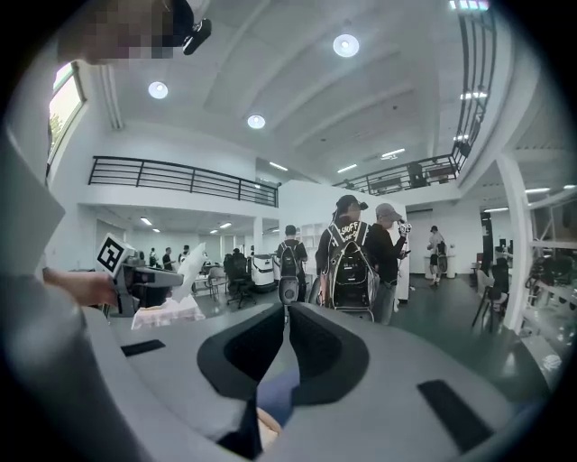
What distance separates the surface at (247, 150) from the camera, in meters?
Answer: The camera sees the surface at (247, 150) at a depth of 4.560 m.
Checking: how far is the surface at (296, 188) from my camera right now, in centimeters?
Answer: The estimated depth of the surface at (296, 188) from the camera is 426.1 cm.
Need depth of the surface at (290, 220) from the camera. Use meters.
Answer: The range from the camera to the surface at (290, 220) is 4.265 m.
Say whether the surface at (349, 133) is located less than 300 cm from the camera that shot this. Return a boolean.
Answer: false
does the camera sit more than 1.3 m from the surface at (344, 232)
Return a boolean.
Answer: false
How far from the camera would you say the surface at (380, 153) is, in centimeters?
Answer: The surface at (380, 153) has a depth from the camera of 535.0 cm.
